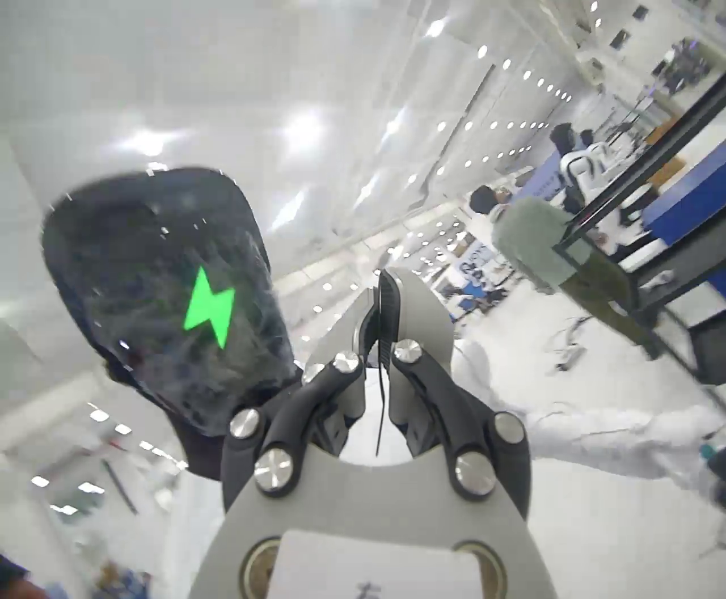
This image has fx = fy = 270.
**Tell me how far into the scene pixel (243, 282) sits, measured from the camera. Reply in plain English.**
About 0.24 m.

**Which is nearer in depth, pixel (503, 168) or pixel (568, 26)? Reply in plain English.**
Pixel (568, 26) is closest.

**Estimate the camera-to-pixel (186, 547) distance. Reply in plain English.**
That's 0.19 m.

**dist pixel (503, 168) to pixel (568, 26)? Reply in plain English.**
About 2.55 m.

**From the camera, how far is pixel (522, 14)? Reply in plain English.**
Roughly 3.85 m from the viewpoint.

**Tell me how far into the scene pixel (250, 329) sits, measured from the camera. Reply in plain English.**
Close to 0.24 m.

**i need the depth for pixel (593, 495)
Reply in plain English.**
That's 1.23 m.

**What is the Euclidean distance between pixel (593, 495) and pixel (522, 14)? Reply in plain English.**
About 5.91 m.

